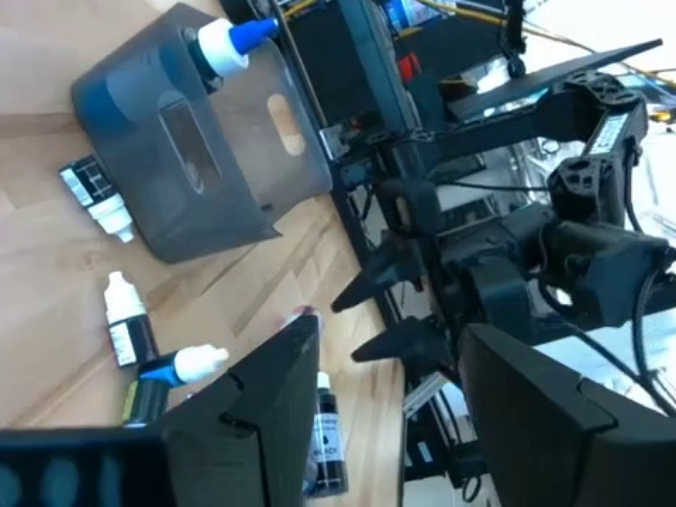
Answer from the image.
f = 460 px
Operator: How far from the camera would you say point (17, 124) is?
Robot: About 18.6 cm from the camera.
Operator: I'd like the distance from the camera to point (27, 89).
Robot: 19.6 cm.
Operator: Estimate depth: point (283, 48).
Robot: About 58.6 cm.
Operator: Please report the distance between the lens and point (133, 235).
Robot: 22.8 cm.
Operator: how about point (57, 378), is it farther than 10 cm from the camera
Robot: yes
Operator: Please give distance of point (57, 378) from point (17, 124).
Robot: About 10.2 cm, straight-line.
